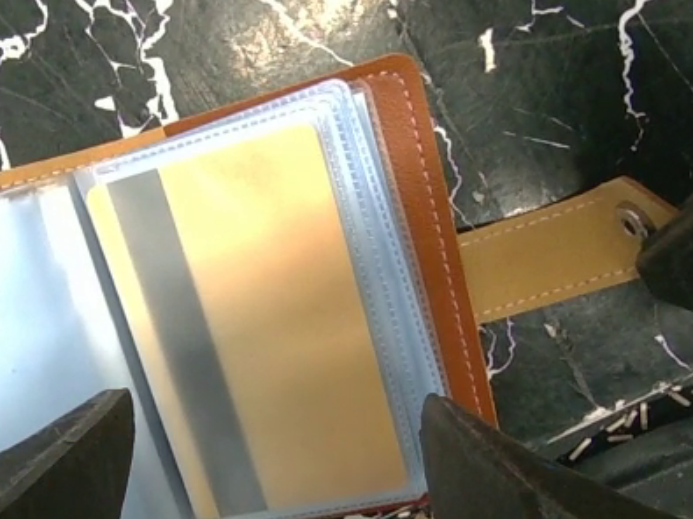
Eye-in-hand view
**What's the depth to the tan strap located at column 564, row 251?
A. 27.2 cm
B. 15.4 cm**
B

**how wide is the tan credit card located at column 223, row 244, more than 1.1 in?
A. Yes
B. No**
A

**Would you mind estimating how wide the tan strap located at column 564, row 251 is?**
2.1 cm

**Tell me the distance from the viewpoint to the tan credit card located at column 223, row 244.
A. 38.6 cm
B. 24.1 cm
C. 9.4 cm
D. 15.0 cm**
D

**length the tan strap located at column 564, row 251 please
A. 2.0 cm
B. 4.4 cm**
B

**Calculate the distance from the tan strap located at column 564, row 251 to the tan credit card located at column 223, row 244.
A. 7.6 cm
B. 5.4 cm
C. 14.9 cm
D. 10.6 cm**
A

